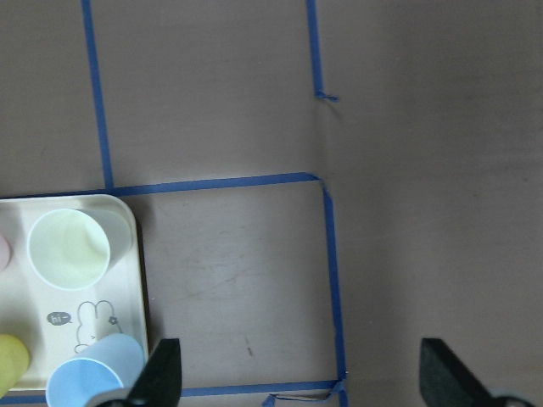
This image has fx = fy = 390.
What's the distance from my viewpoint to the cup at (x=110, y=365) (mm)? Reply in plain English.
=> Roughly 376 millimeters from the viewpoint.
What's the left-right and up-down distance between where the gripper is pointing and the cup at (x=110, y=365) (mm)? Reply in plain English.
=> That's 170 millimeters left and 120 millimeters down.
